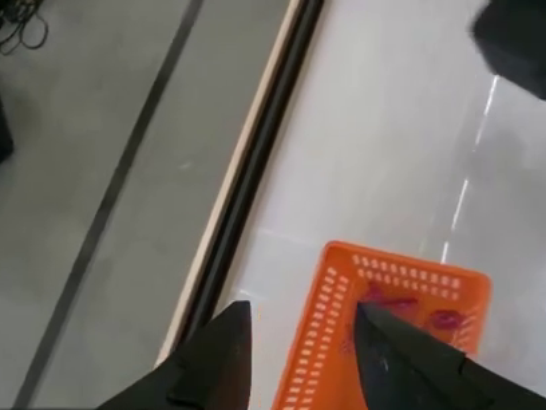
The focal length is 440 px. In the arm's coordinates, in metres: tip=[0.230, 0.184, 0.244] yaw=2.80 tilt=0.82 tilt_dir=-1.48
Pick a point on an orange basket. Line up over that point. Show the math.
Orange basket: pixel (435, 294)
Spot straight below the gripper: (417, 384)
Gap right in the picture ≈ 0.022 m
Gap up in the picture ≈ 0.062 m
Picture right, in the arm's axes = (cos(yaw), sin(yaw)) = (cos(2.80), sin(2.80)) = (-0.942, 0.335)
Picture up, in the arm's axes = (-sin(yaw), cos(yaw)) = (-0.335, -0.942)
Move = gap right × picture right + gap up × picture up = 0.022 × (-0.942, 0.335) + 0.062 × (-0.335, -0.942) = (-0.041, -0.051) m
New position = tip + move = (0.230, 0.184) + (-0.041, -0.051) = (0.189, 0.133) m
Distance to move = √((-0.041)² + (-0.051)²) = 0.065 m
Lined up already (within 0.02 m)? 0.065 ≥ 0.02, so no
